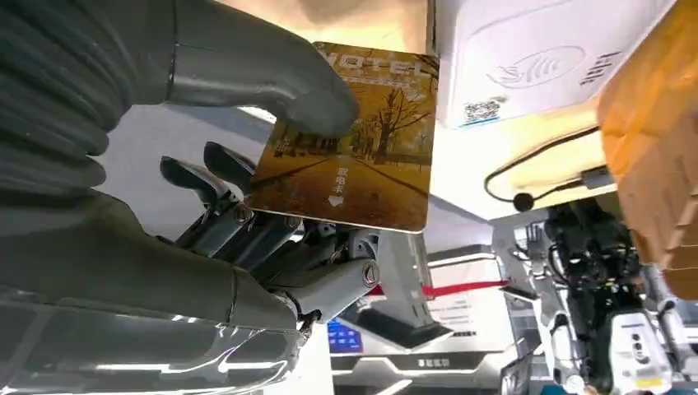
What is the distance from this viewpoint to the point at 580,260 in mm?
1844

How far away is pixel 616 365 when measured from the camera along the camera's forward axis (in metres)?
1.62

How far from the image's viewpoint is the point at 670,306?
176.7 centimetres

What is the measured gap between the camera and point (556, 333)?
1.75 metres

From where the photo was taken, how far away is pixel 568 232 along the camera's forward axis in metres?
1.88

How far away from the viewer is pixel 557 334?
5.720 ft

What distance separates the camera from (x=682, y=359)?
1.69 meters

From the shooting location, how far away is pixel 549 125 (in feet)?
0.98
